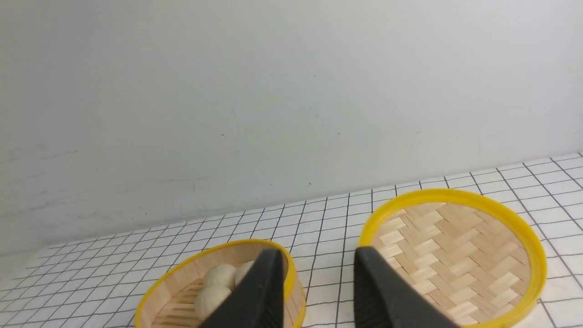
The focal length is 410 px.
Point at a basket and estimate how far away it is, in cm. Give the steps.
Position in the image: (456, 243)
Edge pixels: (396, 197), (533, 306)
Size in the image = √((533 − 396)² + (306 − 197)²) = 175 px
Actual size ≈ 21.6 cm
Depth = focal length × actual size ÷ size in the image = 410 × 21.6 ÷ 175 = 50.6 cm
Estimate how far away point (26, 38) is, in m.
0.841
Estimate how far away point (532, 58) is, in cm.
68.7
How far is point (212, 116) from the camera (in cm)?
83.7
